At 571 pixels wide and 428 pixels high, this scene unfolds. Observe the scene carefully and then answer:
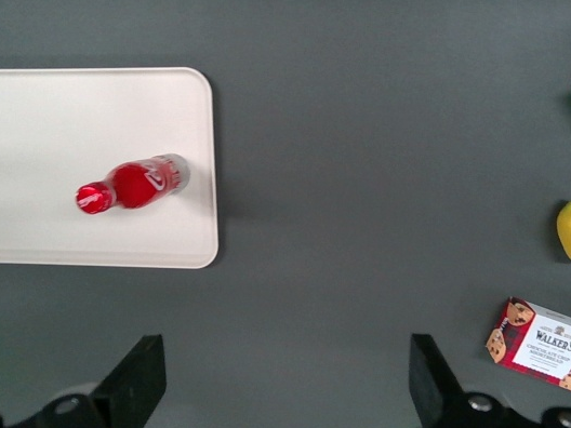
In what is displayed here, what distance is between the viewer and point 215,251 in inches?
22.63

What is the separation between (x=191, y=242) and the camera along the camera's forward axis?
0.58m

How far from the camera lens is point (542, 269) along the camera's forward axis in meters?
0.54

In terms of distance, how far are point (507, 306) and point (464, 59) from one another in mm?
327

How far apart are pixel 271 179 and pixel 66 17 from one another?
335 mm

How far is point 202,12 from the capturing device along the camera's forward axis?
51.6 cm

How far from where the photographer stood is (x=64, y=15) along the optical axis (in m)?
0.54

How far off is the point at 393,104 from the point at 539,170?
0.20 meters

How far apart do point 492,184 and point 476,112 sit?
0.309 ft

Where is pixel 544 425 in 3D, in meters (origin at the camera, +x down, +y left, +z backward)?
(0.048, -0.058, -0.092)

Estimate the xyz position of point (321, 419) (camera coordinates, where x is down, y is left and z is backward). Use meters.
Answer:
(0.306, -0.054, -0.625)

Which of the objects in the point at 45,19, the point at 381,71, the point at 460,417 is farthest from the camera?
the point at 45,19

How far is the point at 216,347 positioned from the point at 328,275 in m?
0.20

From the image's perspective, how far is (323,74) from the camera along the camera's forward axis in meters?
0.52

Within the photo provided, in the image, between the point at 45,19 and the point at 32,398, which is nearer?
the point at 45,19

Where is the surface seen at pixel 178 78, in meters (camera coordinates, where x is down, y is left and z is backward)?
(-0.175, 0.136, -0.536)

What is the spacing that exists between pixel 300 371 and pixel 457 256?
0.28 metres

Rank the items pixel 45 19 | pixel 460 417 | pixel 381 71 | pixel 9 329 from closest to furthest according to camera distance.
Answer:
pixel 460 417 → pixel 381 71 → pixel 45 19 → pixel 9 329

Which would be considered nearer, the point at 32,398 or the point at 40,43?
the point at 40,43

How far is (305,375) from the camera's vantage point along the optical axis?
0.61 metres

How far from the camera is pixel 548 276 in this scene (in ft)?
1.76

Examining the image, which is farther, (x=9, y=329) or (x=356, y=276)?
(x=9, y=329)

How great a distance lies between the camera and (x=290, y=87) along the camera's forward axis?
523 millimetres
